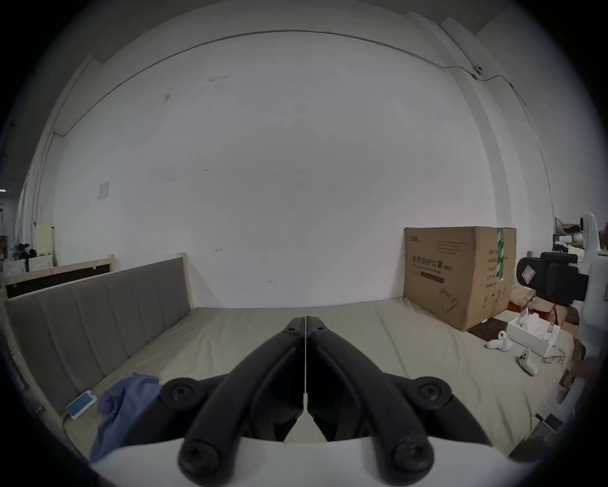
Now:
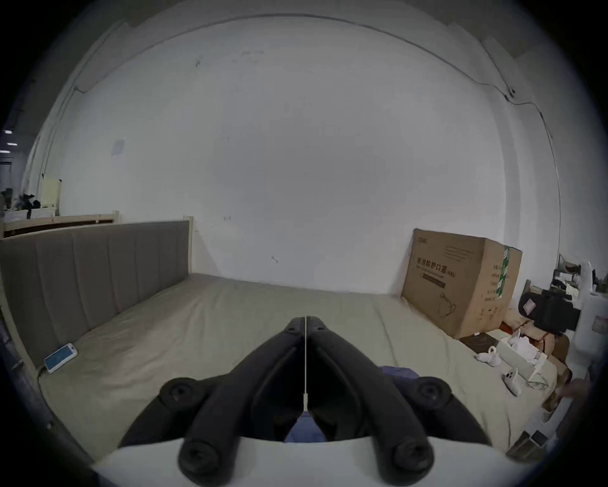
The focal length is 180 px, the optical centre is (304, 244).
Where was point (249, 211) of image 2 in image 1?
[240, 240]
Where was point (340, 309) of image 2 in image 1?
[343, 322]
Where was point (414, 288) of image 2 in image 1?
[414, 288]
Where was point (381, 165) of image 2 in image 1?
[361, 172]
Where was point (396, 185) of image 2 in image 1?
[379, 189]
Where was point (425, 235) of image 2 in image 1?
[416, 232]
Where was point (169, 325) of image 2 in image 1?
[179, 362]
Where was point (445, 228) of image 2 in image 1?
[435, 221]
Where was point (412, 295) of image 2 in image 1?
[414, 294]
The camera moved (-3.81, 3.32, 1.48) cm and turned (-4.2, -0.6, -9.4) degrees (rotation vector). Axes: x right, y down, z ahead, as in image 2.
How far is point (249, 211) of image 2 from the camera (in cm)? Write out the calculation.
Match in image 1: (240, 240)
Lens distortion: small
With the camera's turn undone = (240, 240) rotated by (4.2, 0.6, 9.4) degrees = (244, 217)
Parallax in y = 217 - 211 = 6 px, too small to triangulate
Depth by eye ≈ 107.1 cm
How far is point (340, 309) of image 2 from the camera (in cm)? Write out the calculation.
Match in image 1: (343, 322)
Lens distortion: too large to triangulate
Depth by eye ≈ 87.5 cm
